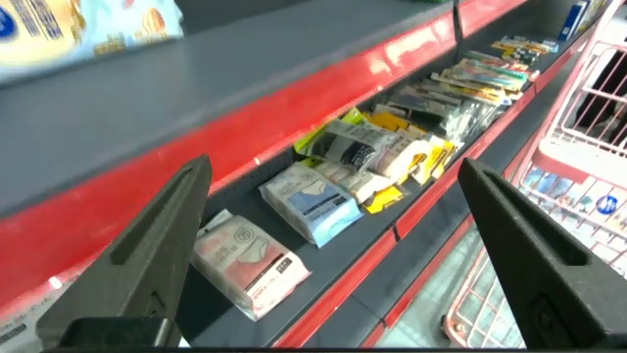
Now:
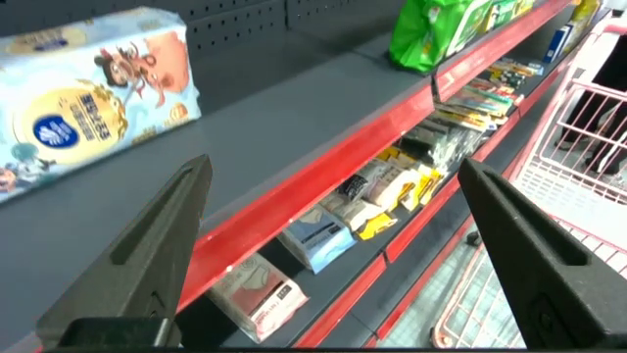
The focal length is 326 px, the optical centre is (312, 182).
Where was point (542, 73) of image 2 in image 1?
[557, 50]
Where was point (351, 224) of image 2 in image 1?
[357, 195]
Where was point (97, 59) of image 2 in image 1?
out of view
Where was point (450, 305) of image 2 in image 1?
[462, 291]
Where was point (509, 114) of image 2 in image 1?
[525, 89]
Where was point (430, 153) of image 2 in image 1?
[442, 125]
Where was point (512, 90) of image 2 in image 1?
[526, 67]
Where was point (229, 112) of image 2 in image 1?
[217, 31]
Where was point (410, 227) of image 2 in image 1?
[422, 202]
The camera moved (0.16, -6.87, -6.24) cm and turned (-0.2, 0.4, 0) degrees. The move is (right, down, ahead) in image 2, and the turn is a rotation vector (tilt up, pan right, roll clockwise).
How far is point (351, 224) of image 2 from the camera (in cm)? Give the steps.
In image 1: (357, 195)
Lens distortion: small
Corrected for the turn = (357, 195) rotated by (0.2, -0.4, 0) degrees = (355, 194)
Disparity in y = 194 - 224 = -30 px
Pixels from centre = 194 - 182 = 12 px
Depth = (focal length * move down - pixels from centre * move ahead) / disparity = (326 * (-6.87) - 12 * (-6.24)) / (-30) = (-2239.62 - (-74.88)) / (-30) = -2164.74 / (-30) = 72.2 cm
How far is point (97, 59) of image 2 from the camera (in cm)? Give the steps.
In image 1: out of view, so can't triangulate
Depth by eye ~ 26.8 cm
